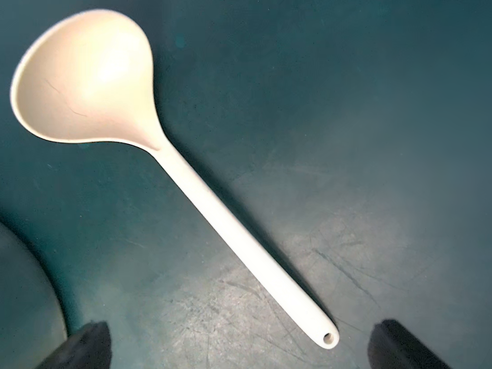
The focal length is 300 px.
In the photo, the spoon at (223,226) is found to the left of the gripper.
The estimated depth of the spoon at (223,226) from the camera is 21.7 centimeters.
